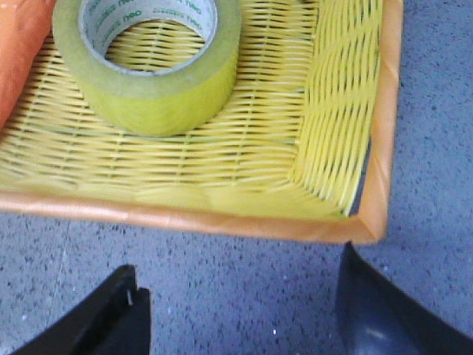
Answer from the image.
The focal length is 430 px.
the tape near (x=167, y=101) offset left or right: 4.1 cm to the left
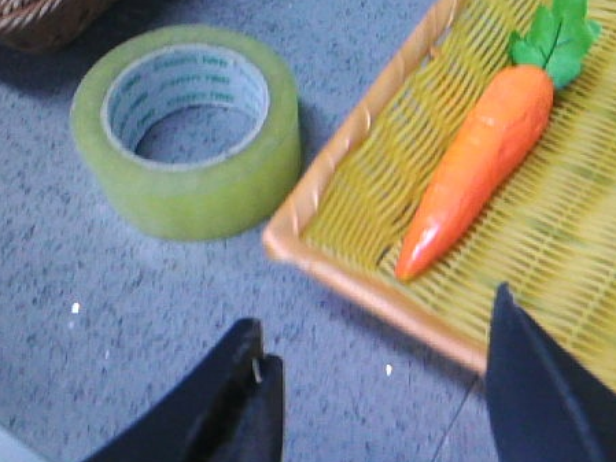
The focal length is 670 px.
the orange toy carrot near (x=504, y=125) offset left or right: 6.5 cm to the right
